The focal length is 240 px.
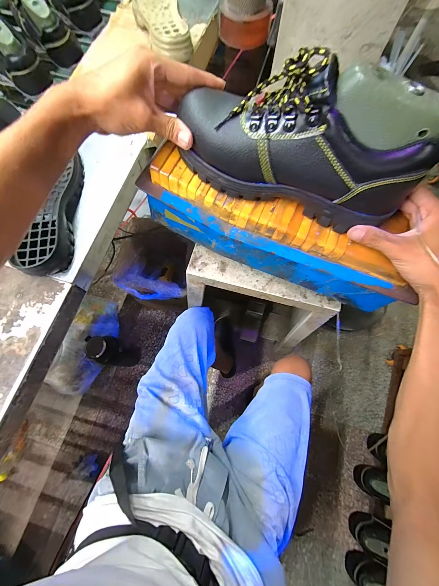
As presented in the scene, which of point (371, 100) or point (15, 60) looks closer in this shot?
point (371, 100)

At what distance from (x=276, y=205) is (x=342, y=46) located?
284mm

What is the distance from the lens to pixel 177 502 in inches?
15.53

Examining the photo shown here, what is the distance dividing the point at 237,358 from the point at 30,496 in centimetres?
91.2

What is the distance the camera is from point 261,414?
20.91 inches

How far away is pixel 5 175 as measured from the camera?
218mm

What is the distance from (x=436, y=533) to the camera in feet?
0.724

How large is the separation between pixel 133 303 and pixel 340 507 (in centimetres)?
111.3

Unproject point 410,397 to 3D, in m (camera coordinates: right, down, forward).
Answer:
(0.217, 0.118, 0.279)

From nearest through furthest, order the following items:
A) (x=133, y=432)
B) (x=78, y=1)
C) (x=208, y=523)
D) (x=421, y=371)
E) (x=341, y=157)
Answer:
(x=341, y=157), (x=421, y=371), (x=208, y=523), (x=133, y=432), (x=78, y=1)

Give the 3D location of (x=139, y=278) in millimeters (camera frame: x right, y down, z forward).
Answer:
(-257, -46, 790)

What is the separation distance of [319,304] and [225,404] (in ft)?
2.340

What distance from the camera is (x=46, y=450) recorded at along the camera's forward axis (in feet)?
3.128

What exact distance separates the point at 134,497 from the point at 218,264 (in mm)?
419

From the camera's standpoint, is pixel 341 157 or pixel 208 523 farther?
pixel 208 523

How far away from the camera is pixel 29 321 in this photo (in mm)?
390

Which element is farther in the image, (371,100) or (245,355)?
(245,355)

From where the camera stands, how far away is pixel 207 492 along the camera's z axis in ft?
1.393

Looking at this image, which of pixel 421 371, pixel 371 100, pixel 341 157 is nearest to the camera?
pixel 371 100

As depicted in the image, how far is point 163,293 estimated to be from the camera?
78.5cm

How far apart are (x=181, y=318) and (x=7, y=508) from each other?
1013 millimetres

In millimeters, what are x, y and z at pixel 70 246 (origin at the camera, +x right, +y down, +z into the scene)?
(-257, -80, 421)

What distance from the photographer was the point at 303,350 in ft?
3.470
